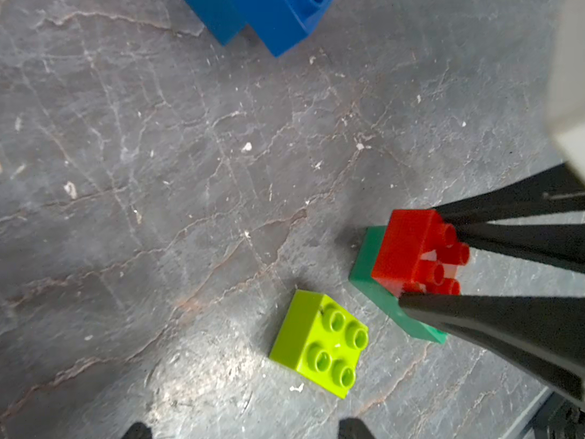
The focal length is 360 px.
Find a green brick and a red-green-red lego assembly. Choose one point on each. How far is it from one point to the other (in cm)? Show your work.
Green brick: at (322, 339), depth: about 14.8 cm
Red-green-red lego assembly: at (423, 254), depth: about 15.5 cm
Difference across the image: about 5.5 cm
Depth difference = 15.5 - 14.8 = 0.7 cm
Straight-line distance = sqrt(difference across the image^2 + depth difference^2) = sqrt(5.5^2 + 0.7^2) = 5.5 cm
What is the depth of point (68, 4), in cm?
11.7
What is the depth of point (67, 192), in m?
0.116
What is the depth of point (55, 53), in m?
0.115
